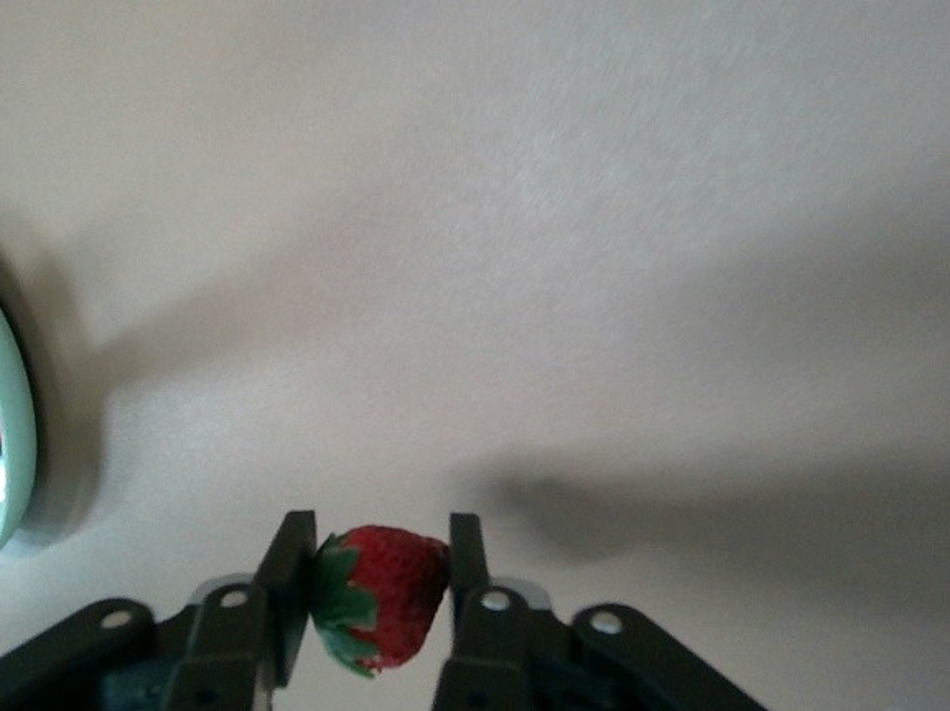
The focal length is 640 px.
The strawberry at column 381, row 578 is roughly 28 millimetres across.
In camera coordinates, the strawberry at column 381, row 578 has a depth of 137 millimetres.
